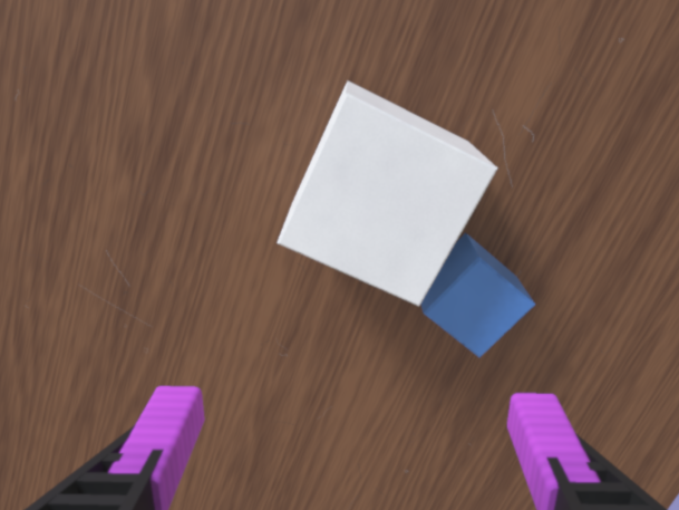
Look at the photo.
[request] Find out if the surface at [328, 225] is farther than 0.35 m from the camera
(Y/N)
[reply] N
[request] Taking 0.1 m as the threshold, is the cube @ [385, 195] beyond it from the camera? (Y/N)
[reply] Y
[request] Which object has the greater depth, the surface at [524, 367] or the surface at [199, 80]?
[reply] the surface at [524, 367]
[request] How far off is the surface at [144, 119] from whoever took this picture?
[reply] 0.259 m
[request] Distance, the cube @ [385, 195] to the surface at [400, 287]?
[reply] 0.036 m
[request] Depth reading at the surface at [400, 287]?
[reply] 0.219 m
